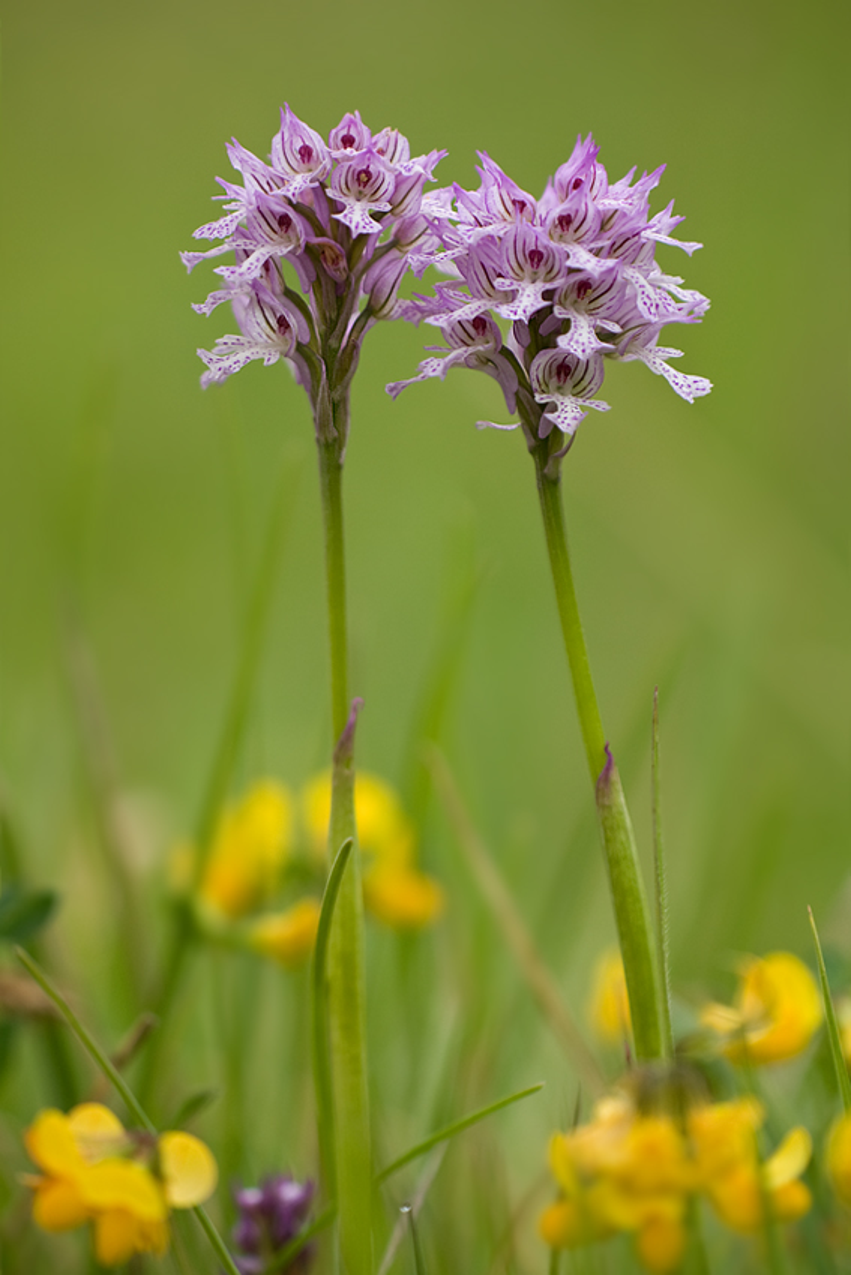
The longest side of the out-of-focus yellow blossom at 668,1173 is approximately 2.8 centimetres.
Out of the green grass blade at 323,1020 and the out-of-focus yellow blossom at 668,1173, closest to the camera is the out-of-focus yellow blossom.
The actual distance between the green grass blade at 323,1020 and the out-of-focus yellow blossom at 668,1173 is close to 6.1 centimetres.
